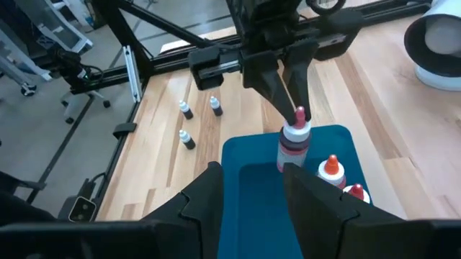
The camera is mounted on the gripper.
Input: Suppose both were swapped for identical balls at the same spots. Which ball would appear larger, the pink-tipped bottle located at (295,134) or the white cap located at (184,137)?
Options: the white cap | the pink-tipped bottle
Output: the pink-tipped bottle
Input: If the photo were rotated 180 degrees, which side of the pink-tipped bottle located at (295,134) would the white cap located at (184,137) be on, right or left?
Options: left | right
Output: right
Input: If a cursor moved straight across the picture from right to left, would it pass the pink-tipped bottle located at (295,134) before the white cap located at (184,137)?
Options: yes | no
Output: yes
